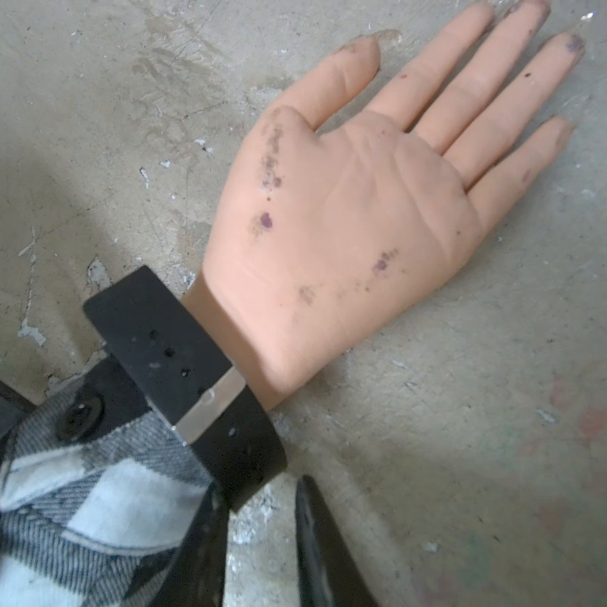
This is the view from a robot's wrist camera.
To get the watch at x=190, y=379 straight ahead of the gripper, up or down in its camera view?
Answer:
Up
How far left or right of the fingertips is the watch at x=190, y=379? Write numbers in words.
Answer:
Two centimetres left
